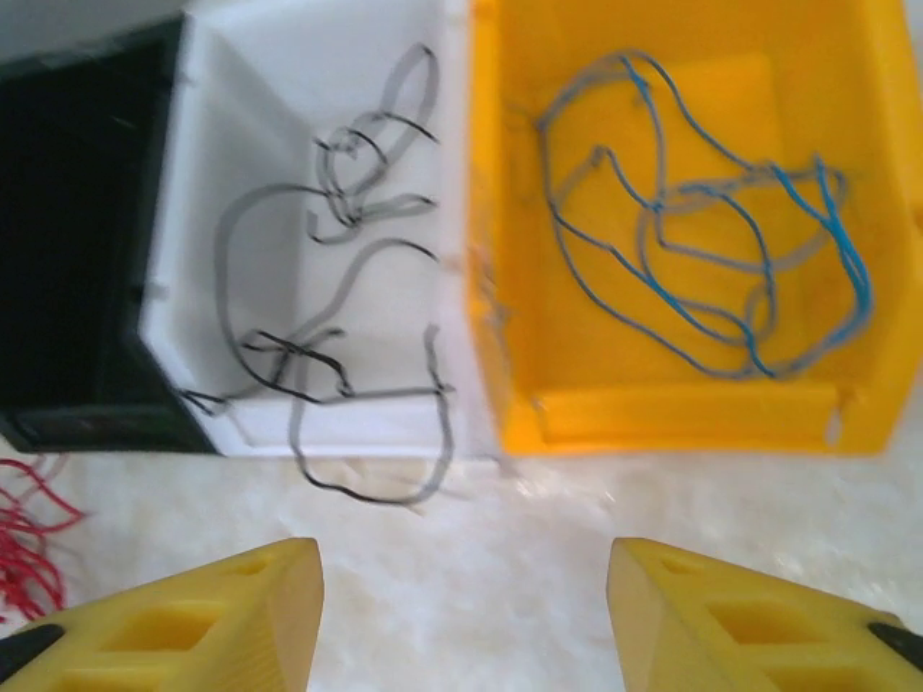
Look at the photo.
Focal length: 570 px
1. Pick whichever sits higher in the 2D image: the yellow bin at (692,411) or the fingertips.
The yellow bin at (692,411) is higher in the 2D image.
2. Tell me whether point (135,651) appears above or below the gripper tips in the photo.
Point (135,651) appears below the gripper tips in the photo.
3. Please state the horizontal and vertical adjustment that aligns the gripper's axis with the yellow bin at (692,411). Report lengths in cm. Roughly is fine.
It's 7 cm to the right and 2 cm down in the gripper's frame.
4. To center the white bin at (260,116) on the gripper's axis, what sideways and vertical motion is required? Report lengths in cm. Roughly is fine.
Aligning the claw with the white bin at (260,116) in the end effector's frame takes 9 cm to the left and 6 cm up.
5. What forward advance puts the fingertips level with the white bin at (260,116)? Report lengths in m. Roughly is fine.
Around 0.21 m to go.
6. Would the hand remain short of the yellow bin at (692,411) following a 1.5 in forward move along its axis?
Yes.
